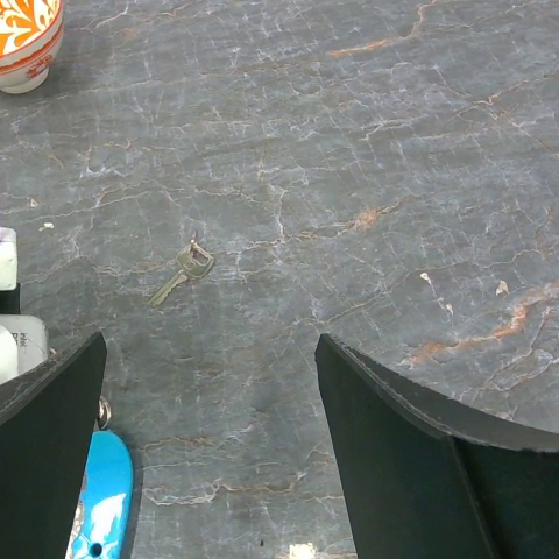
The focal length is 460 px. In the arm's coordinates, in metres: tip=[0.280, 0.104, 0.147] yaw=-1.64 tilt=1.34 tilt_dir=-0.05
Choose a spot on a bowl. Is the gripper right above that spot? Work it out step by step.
Bowl: at (9, 37)
Spot straight below the gripper: (231, 418)
Error right in the picture ≈ -0.188 m
Error up in the picture ≈ 0.328 m
Picture right, in the arm's axes = (cos(yaw), sin(yaw)) = (cos(-1.64), sin(-1.64)) = (-0.069, -0.998)
Picture up, in the arm's axes = (-sin(yaw), cos(yaw)) = (0.998, -0.069)
Move = error right · picture right + error up · picture up = -0.188 · (-0.069, -0.998) + 0.328 · (0.998, -0.069) = (0.340, 0.165) m
Target = tip + move = (0.280, 0.104) + (0.340, 0.165) = (0.620, 0.269) m
Distance to move = √(0.340² + 0.165²) = 0.378 m
Lined up (within 0.02 m)? 0.378 ≥ 0.02, so no
